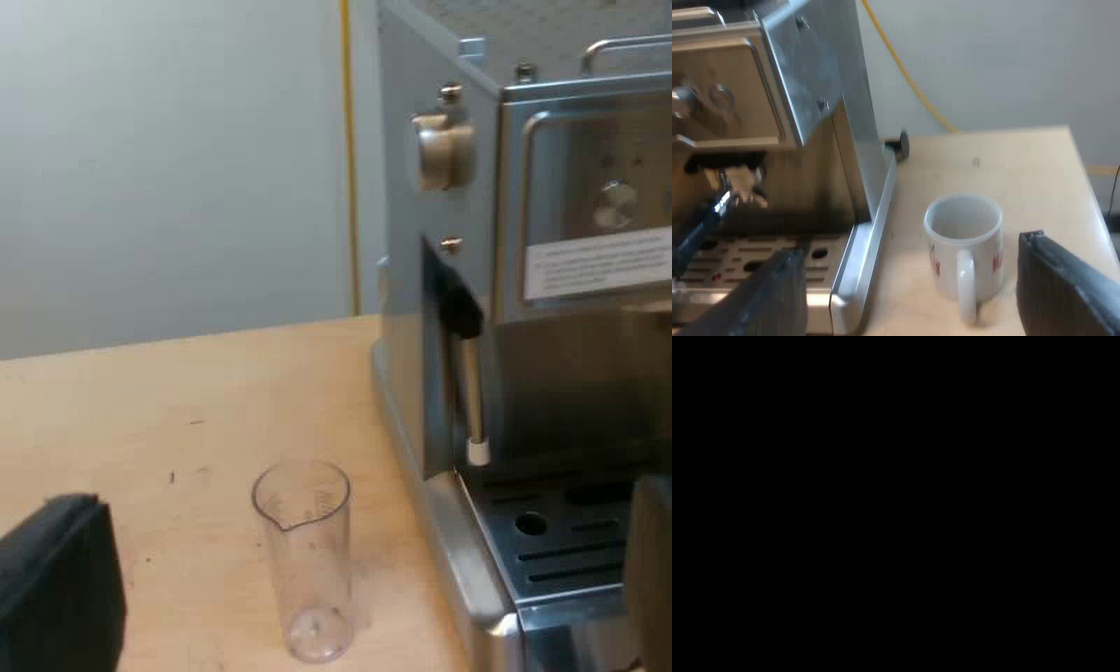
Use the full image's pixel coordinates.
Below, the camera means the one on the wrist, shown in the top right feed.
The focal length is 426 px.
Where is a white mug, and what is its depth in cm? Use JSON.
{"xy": [962, 231], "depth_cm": 50.2}
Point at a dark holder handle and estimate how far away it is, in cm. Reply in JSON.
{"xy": [696, 238], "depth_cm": 38.0}
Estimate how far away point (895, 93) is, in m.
1.254
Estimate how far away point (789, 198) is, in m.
0.522
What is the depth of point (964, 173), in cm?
68.3
